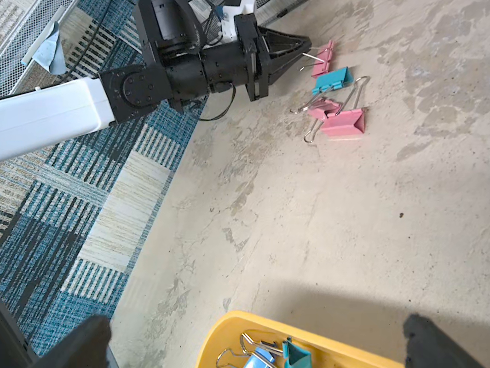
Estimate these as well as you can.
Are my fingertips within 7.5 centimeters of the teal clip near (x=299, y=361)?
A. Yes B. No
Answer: B. No
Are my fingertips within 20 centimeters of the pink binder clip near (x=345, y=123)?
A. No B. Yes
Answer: A. No
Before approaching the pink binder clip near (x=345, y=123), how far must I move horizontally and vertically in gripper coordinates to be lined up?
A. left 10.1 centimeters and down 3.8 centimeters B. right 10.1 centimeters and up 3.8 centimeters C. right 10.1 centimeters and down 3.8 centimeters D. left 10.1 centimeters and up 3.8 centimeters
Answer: C. right 10.1 centimeters and down 3.8 centimeters
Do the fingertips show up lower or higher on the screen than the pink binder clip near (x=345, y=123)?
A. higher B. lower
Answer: B. lower
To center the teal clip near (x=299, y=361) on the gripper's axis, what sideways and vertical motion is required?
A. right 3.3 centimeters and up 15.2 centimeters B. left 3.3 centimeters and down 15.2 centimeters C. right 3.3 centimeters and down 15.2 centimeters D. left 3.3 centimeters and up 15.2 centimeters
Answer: C. right 3.3 centimeters and down 15.2 centimeters
